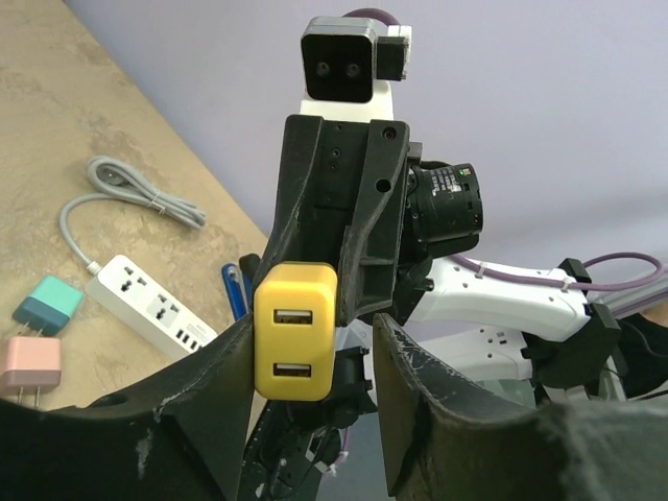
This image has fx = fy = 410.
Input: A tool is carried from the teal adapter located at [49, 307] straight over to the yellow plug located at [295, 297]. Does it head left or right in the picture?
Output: Right
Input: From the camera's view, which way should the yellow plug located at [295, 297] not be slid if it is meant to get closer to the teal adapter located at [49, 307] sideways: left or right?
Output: Right
